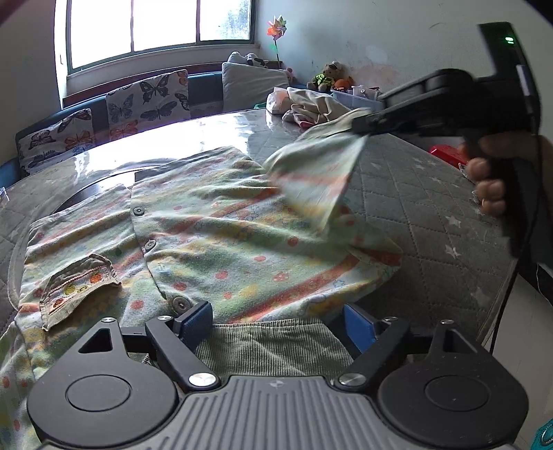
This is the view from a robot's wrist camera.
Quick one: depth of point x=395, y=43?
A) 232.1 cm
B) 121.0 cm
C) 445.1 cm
B) 121.0 cm
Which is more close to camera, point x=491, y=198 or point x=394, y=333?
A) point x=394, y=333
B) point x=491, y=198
A) point x=394, y=333
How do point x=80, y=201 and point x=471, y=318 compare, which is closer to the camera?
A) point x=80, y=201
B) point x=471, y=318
B) point x=471, y=318
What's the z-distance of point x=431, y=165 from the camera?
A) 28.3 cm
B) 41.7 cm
B) 41.7 cm
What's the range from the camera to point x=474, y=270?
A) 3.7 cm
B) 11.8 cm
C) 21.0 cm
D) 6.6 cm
C) 21.0 cm
